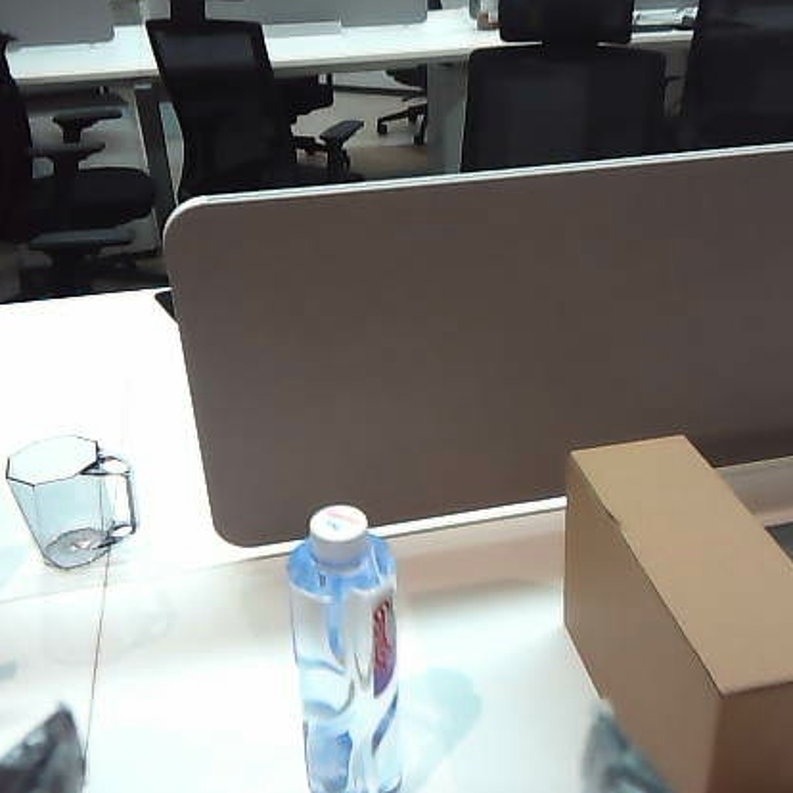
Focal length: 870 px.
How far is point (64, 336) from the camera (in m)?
1.262
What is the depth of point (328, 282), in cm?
68.3
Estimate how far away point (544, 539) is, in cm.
83.0
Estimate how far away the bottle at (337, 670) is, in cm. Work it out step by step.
Real span ~ 5.6 cm
Edges: (299, 672), (395, 668)
Apparent span = sqrt((395 - 299)**2 + (672 - 668)**2) = 96 px
Depth = focal length * real span / apparent span = 870 * 5.6 / 96 = 50.8 cm
